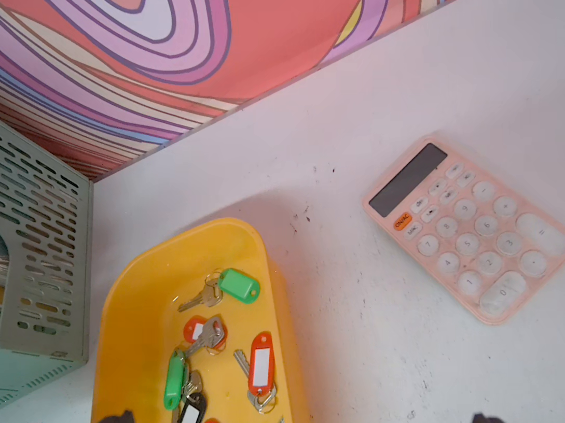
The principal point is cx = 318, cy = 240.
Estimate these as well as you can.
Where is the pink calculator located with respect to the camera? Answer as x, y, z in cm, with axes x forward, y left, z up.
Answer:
(26.6, -13.9, -0.3)
